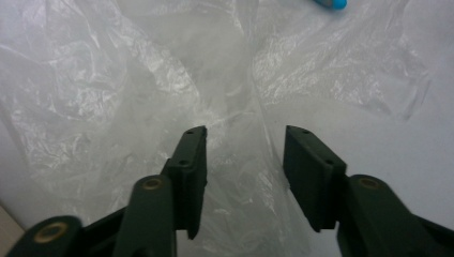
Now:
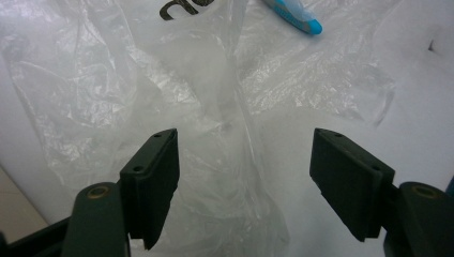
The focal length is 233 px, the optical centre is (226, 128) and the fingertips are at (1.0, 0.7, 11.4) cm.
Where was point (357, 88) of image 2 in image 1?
[384, 74]
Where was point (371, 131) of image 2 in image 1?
[399, 126]
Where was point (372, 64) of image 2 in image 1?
[401, 46]
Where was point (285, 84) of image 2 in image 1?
[302, 69]
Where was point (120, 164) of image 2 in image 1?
[113, 165]
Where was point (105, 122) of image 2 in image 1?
[95, 114]
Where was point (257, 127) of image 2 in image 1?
[269, 122]
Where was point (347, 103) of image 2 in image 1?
[372, 92]
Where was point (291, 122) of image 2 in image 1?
[308, 116]
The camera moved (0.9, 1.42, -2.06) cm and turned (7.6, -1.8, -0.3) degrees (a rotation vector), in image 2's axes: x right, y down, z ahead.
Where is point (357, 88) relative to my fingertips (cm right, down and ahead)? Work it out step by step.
Match in image 1: (384, 74)
Lens distortion: small
Corrected for the turn = (384, 74) rotated by (-7.6, 1.8, 0.3) degrees = (392, 106)
Disparity in x = 392 - 357 = 35 px
Pixels from centre = 392 - 226 = 166 px
Depth = (focal length * move right - pixels from centre * move ahead) / disparity = (233 * 0.9 - 166 * (-2.06)) / 35 = (209.7 - (-341.96)) / 35 = 551.66 / 35 = 15.8 cm
Right of the camera = (x - centre x) * depth / focal length = (357 - 226) * 15.8 / 233 = 8.9 cm
Down from the camera = (y - centre y) * depth / focal length = (88 - 128) * 15.8 / 233 = -2.7 cm
From the fingertips = (right, down, depth) - fingertips = (8.9, -2.7, 15.8) - (1.0, 0.7, 11.4) = (7.9, -3.4, 4.4) cm
Between the fingers? no
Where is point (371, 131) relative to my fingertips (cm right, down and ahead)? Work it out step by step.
Match in image 1: (399, 126)
Lens distortion: small
Corrected for the turn = (399, 126) rotated by (-7.6, 1.8, 0.3) degrees = (412, 158)
Disparity in x = 412 - 371 = 41 px
Pixels from centre = 412 - 226 = 186 px
Depth = (focal length * move right - pixels from centre * move ahead) / disparity = (233 * 0.9 - 186 * (-2.06)) / 41 = (209.7 - (-383.16)) / 41 = 592.86 / 41 = 14.5 cm
Right of the camera = (x - centre x) * depth / focal length = (371 - 226) * 14.5 / 233 = 9.0 cm
Down from the camera = (y - centre y) * depth / focal length = (131 - 128) * 14.5 / 233 = 0.2 cm
From the fingertips = (right, down, depth) - fingertips = (9.0, 0.2, 14.5) - (1.0, 0.7, 11.4) = (8.0, -0.5, 3.1) cm
Between the fingers? no
